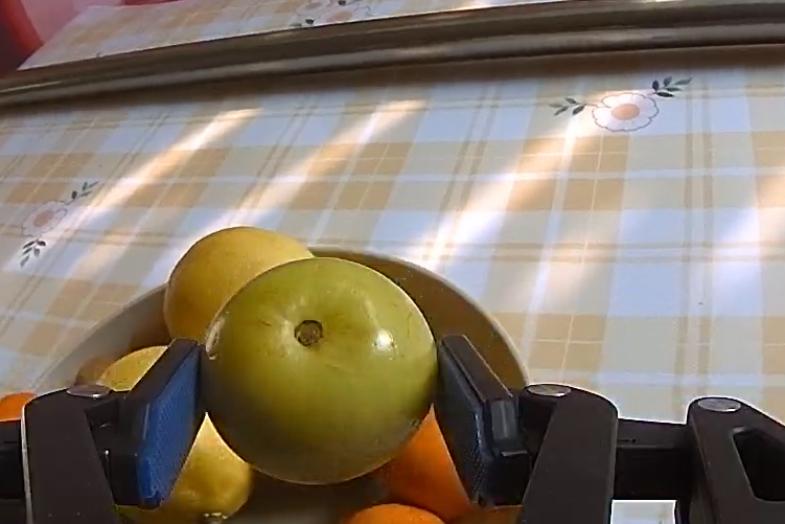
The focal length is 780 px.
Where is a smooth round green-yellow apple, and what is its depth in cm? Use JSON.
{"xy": [320, 384], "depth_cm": 12.6}
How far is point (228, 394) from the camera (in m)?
0.130
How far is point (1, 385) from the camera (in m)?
0.332
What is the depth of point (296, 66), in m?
0.452
